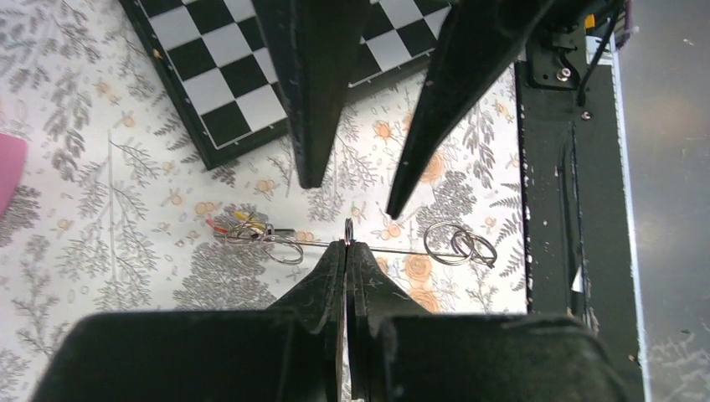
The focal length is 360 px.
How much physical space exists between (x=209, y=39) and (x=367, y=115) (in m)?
0.168

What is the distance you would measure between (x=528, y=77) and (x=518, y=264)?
0.690 ft

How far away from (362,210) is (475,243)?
4.81 inches

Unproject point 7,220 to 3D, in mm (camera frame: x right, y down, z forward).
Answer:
(-305, 14, 311)

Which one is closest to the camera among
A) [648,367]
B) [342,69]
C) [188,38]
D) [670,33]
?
[342,69]

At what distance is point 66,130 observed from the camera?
0.330m

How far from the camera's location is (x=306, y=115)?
0.353ft

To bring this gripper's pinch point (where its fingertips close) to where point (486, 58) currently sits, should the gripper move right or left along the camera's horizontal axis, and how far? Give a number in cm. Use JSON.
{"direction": "right", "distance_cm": 3.1}

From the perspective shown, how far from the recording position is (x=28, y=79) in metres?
0.332

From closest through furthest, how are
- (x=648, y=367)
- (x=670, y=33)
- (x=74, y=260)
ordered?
(x=74, y=260) < (x=648, y=367) < (x=670, y=33)

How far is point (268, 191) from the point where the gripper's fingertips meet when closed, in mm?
217

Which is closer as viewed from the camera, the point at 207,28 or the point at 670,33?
the point at 207,28

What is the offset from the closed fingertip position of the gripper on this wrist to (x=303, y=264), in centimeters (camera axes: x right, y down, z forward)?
(-4.8, 3.7, 19.2)

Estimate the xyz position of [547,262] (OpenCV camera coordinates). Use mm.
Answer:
(200, 61, 376)

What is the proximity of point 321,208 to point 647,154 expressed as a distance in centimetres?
38.1

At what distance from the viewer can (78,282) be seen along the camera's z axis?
311 mm

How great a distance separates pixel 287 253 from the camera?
341 mm

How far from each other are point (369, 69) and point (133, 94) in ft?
0.755

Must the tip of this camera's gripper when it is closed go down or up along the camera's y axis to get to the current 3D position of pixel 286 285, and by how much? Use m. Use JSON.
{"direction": "down", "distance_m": 0.056}

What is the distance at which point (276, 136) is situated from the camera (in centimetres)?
33.8

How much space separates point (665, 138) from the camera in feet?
1.377

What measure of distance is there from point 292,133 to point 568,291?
373 mm

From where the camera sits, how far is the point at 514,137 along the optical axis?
39.4cm

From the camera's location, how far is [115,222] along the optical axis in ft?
1.061

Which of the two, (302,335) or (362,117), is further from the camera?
(362,117)

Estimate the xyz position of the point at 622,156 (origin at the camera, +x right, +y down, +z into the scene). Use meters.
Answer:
(0.303, -0.055, 0.406)

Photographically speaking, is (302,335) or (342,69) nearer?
(302,335)
